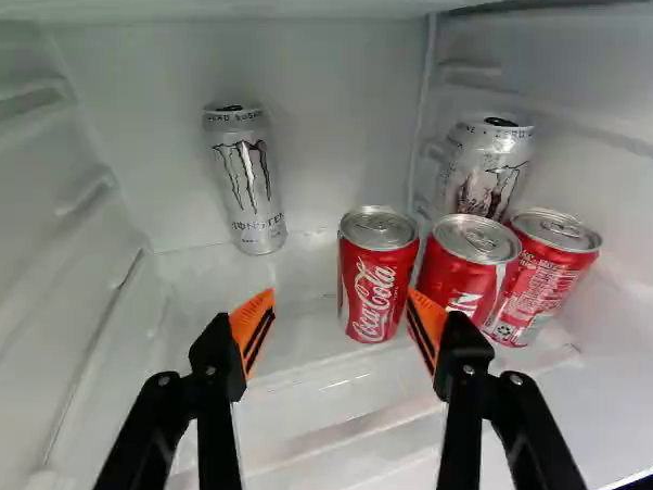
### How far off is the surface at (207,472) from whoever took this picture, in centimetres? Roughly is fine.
8 centimetres.

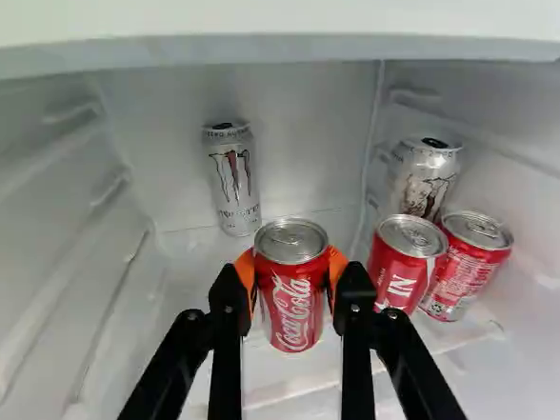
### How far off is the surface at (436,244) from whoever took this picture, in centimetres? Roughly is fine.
17 centimetres.

